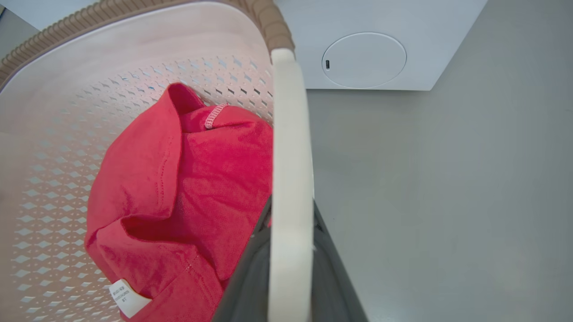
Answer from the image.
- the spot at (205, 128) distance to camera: 21.5cm
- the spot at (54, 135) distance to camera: 22.7cm
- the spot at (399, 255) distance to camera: 22.1cm
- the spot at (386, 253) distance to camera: 22.5cm
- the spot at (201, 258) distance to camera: 19.1cm
